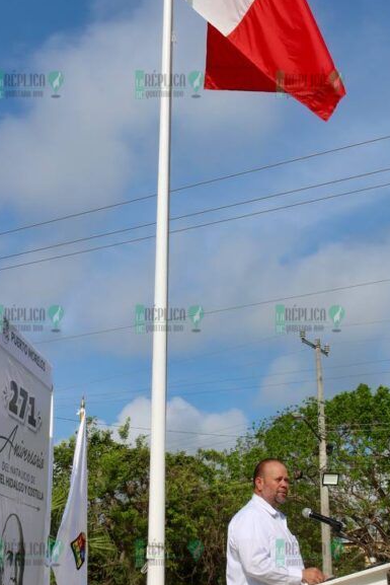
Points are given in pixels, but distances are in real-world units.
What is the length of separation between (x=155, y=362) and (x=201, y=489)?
2772 centimetres

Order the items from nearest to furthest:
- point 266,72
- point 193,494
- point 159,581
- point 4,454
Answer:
point 4,454
point 159,581
point 266,72
point 193,494

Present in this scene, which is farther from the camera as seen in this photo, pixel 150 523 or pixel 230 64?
pixel 230 64

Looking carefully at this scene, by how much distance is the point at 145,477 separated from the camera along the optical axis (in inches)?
1323

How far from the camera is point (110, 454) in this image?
3264 centimetres

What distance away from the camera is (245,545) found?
16.5ft

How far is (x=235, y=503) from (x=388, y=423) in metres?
6.95

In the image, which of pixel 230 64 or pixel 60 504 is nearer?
pixel 230 64

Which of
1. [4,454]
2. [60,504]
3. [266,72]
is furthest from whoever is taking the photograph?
[60,504]

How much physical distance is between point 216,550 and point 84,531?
2848 centimetres

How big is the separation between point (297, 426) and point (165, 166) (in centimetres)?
2949

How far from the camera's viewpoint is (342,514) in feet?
114

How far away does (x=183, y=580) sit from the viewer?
34.4 meters

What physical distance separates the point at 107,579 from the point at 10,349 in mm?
28489

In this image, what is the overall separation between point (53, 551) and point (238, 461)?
32.2 meters

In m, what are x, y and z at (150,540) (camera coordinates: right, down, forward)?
(-0.38, 2.10, 7.57)

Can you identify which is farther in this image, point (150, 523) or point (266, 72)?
point (266, 72)

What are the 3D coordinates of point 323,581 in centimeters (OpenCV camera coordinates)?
(70, 157, 481)

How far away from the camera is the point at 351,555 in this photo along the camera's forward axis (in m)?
38.5

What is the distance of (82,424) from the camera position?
25.1 ft

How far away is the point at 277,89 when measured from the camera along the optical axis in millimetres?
10185

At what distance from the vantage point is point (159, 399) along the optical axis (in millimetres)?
7909

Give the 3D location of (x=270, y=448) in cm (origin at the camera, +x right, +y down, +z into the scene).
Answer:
(316, 650, 3712)
